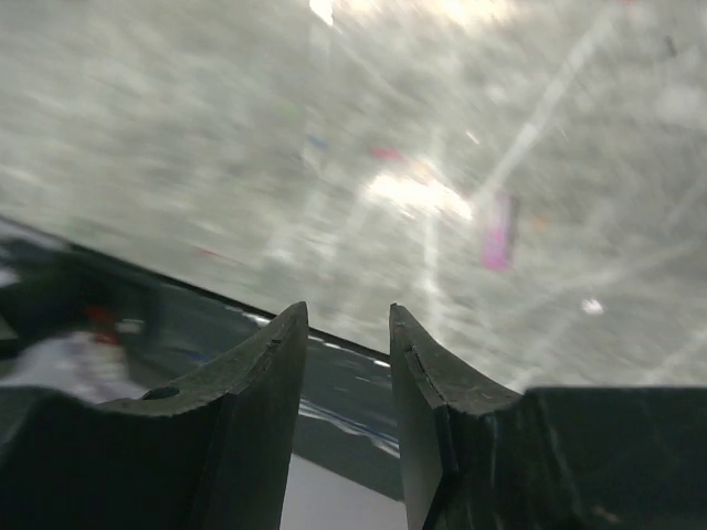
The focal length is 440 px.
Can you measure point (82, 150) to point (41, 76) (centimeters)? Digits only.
6.4

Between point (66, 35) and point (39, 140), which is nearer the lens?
point (66, 35)

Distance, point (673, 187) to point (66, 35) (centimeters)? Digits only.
40.2

